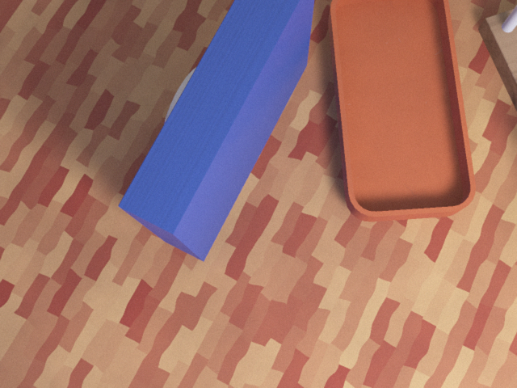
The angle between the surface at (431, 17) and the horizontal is 0 degrees.
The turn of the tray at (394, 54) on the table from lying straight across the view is 86 degrees.
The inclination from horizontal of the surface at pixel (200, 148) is 0 degrees.
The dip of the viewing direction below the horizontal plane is 77 degrees.
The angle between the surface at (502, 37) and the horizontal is 0 degrees.
